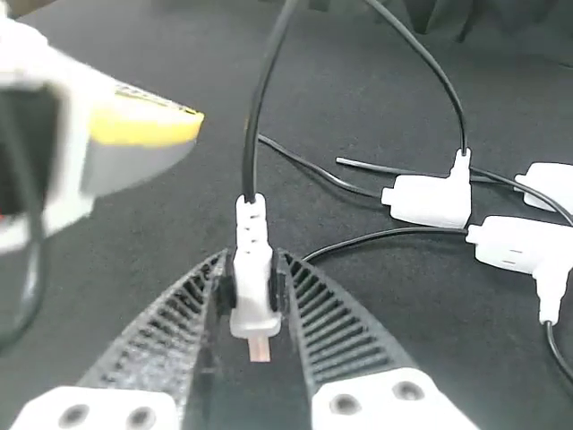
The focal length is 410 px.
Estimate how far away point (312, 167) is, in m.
0.314
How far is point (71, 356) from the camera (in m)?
0.240
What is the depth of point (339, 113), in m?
0.364
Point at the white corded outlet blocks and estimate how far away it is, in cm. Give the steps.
Location: (430, 200)
Edge pixels: (383, 188), (470, 188)
Apparent span = 470 - 383 = 87 px
Physical span: about 5.6 cm
Distance = focal length * physical span / apparent span = 410 * 5.6 / 87 = 26.4 cm
